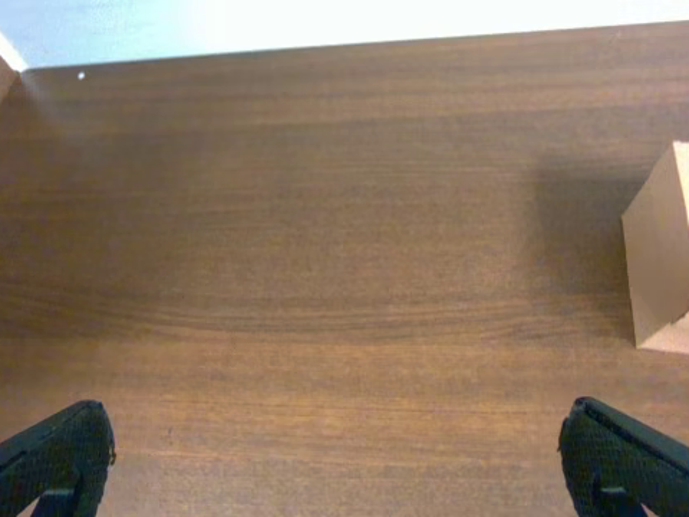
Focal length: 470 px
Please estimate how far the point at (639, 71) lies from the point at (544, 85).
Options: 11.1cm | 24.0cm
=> 11.1cm
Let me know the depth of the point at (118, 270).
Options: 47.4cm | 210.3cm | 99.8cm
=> 47.4cm
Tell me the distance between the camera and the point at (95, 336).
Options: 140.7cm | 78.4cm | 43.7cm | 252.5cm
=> 43.7cm
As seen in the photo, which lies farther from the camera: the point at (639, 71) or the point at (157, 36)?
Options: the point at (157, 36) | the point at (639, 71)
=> the point at (157, 36)
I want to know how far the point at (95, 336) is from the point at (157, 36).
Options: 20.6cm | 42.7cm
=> 42.7cm
